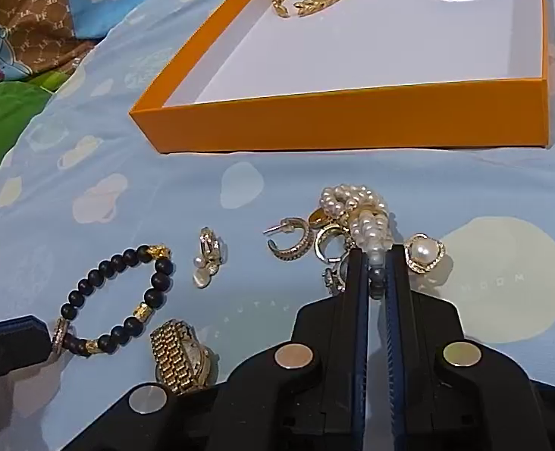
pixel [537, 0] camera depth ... 20.1cm
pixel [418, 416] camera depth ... 7.1cm
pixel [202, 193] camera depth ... 22.9cm
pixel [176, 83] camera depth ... 26.9cm
